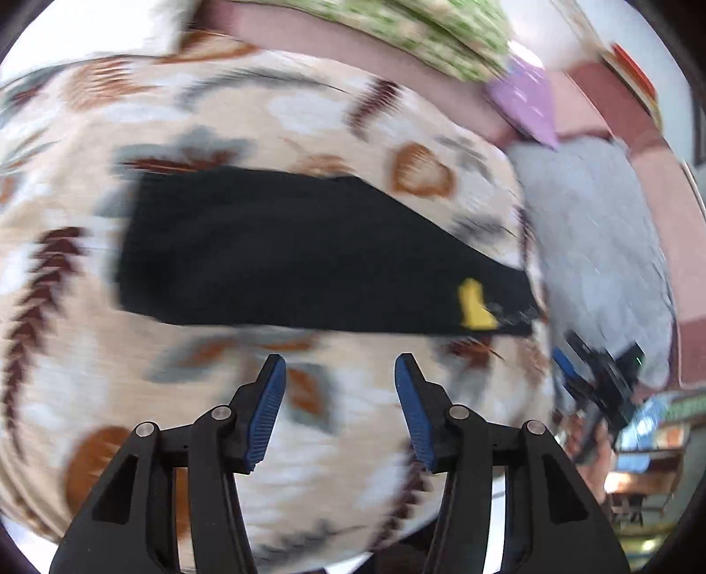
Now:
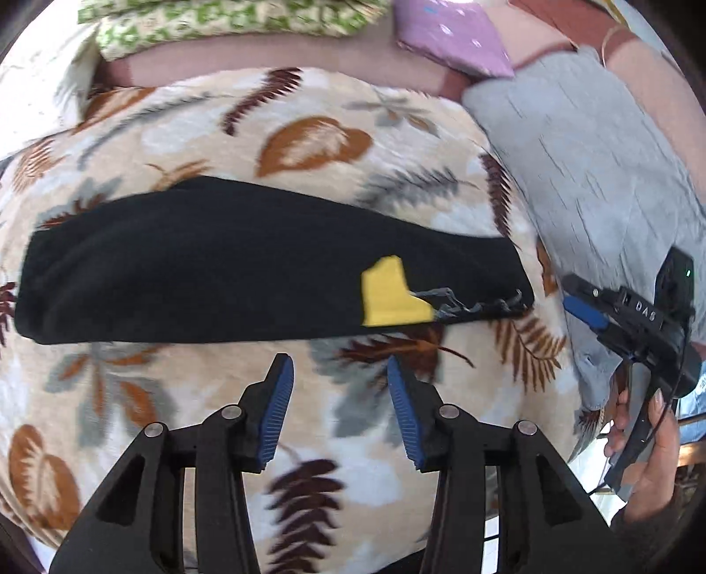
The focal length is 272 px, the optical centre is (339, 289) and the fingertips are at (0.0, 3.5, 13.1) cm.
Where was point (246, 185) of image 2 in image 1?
[390, 199]
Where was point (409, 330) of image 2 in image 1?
[477, 335]
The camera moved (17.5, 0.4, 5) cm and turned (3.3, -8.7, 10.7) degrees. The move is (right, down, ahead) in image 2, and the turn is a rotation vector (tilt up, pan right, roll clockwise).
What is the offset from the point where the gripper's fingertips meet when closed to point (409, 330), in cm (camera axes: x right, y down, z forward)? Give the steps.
In image 1: (477, 335)
Lens distortion: too large to triangulate
Estimated depth ≈ 23.6 cm
Right of the camera ≈ 6.2 cm
Down from the camera ≈ 3.7 cm
Offset = (right, down, depth) − fingertips = (6.2, 3.7, 23.6) − (0.0, 3.5, 13.1) = (6.2, 0.2, 10.5) cm
Between the fingers? no
